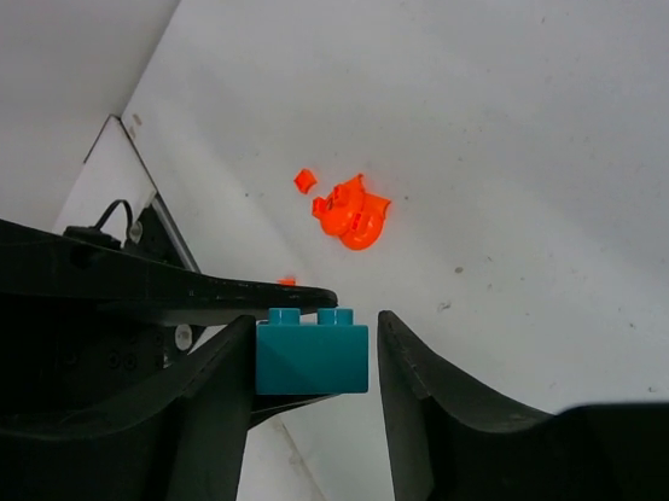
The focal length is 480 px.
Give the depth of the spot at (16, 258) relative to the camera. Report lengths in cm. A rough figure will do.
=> about 13 cm
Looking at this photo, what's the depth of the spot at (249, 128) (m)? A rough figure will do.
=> about 0.49 m
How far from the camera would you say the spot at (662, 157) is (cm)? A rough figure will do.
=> about 26 cm
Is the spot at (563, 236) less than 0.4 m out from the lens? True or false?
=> true
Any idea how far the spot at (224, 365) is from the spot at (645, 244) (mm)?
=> about 250 mm
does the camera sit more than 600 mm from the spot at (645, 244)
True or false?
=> false
